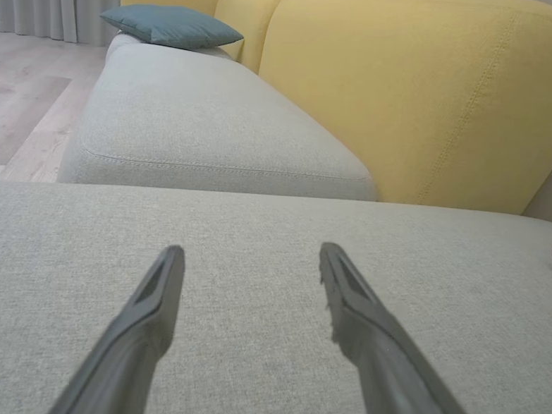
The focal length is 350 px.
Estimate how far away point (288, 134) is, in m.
0.662
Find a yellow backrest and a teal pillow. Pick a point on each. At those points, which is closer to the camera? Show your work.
Yellow backrest: pixel (445, 78), depth ≈ 57.4 cm
Teal pillow: pixel (169, 25), depth ≈ 141.9 cm
Compare the depths: 57.4 < 141.9
Answer: yellow backrest
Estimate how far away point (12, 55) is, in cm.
225.6
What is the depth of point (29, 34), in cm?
296.7
